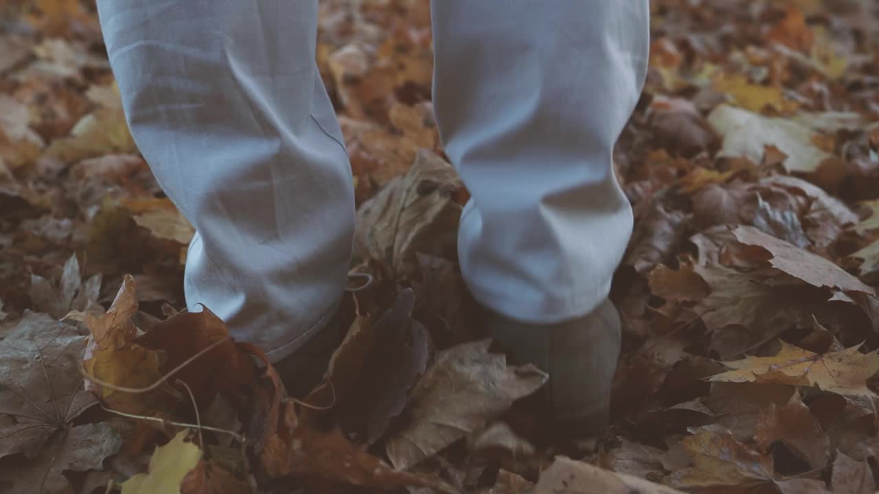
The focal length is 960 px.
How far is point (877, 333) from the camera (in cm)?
82.4
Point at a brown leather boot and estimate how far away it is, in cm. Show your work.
Pixel: (568, 364)
Endpoints: (489, 311), (608, 420)
Span in the image = √((608 - 489)² + (420 - 311)²) = 161 px
Real span ≈ 12.7 cm
Distance = focal length · real span / span in the image = 960 · 12.7 / 161 = 75.7 cm
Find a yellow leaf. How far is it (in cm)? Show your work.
Pixel: (119, 353)
Endpoints: (126, 276), (129, 412)
Span in the image = √((129 - 126)² + (412 - 276)²) = 136 px
Real span ≈ 10.2 cm
Distance = focal length · real span / span in the image = 960 · 10.2 / 136 = 72.0 cm
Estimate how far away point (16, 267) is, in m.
1.013
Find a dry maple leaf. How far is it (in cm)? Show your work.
Pixel: (459, 400)
Endpoints: (386, 451), (529, 365)
Span in the image = √((529 - 386)² + (451 - 365)²) = 167 px
Real span ≈ 12.8 cm
Distance = focal length · real span / span in the image = 960 · 12.8 / 167 = 73.6 cm
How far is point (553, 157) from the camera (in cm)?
70.3
